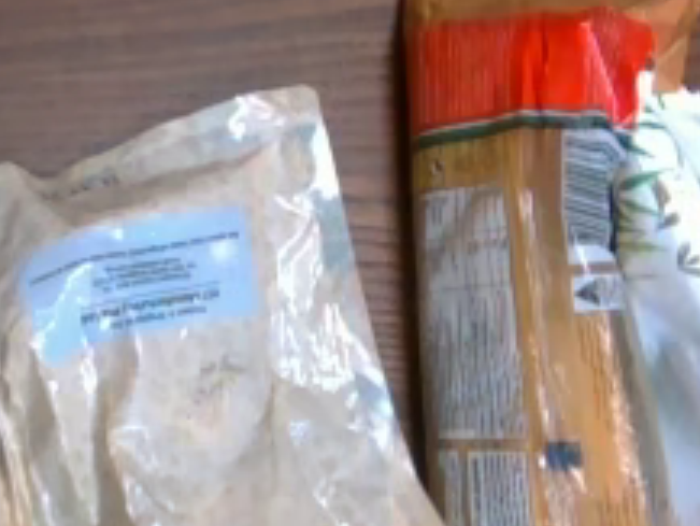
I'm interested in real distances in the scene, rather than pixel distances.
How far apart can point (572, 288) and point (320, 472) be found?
0.305ft

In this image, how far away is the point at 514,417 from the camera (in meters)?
0.334

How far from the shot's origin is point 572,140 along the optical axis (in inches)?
13.21

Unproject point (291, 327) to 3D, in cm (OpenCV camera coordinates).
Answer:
(-2.0, 2.1, 33.7)

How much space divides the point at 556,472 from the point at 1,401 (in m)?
0.167

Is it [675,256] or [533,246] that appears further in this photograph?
[675,256]

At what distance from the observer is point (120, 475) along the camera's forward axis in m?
0.293

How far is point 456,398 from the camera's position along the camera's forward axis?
0.344 metres

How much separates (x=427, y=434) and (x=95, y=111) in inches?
6.00

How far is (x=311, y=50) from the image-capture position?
374mm

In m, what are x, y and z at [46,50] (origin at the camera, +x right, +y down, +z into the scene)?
(-0.100, -0.071, 0.338)

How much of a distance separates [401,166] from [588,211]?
0.239ft

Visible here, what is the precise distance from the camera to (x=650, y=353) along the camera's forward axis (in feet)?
1.193

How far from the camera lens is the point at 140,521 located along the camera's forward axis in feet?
0.956

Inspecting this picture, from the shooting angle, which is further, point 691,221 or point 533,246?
point 691,221

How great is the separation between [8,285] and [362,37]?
16.1 cm

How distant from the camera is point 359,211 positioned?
0.371m

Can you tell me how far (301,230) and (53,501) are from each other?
0.117 m

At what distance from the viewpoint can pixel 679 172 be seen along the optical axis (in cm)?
36.6

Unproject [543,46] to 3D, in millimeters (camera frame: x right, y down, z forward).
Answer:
(57, -66, 344)
